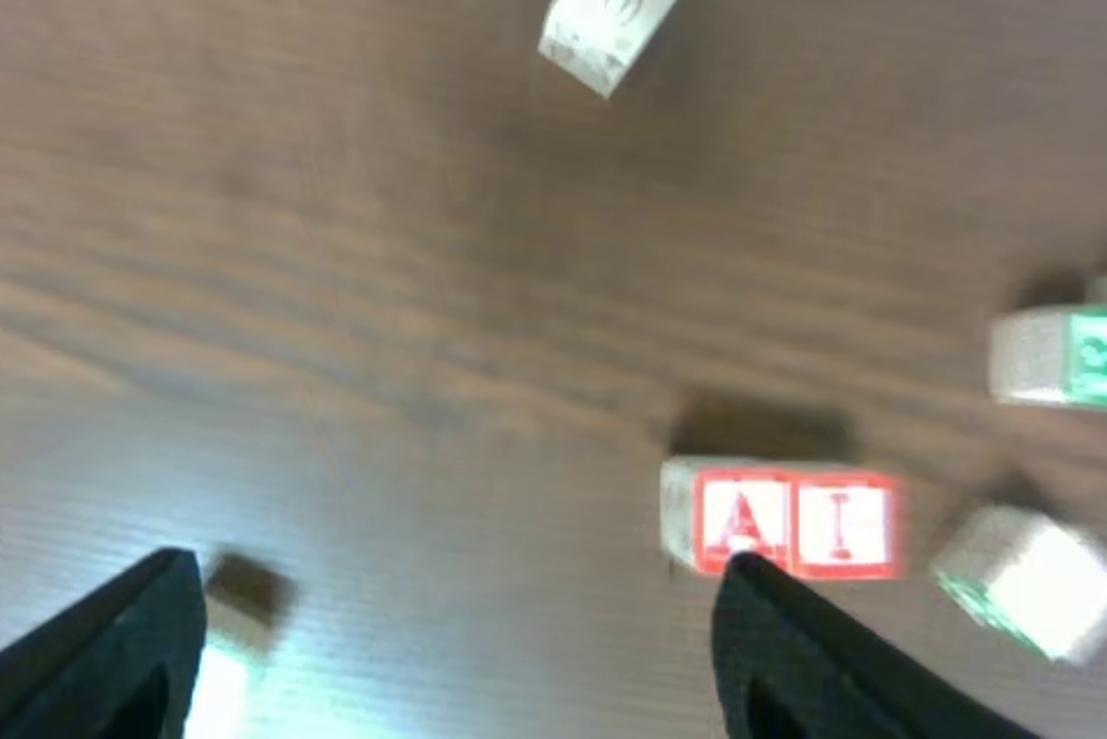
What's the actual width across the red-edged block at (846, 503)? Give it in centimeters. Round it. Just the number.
3
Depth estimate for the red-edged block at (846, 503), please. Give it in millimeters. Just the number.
225
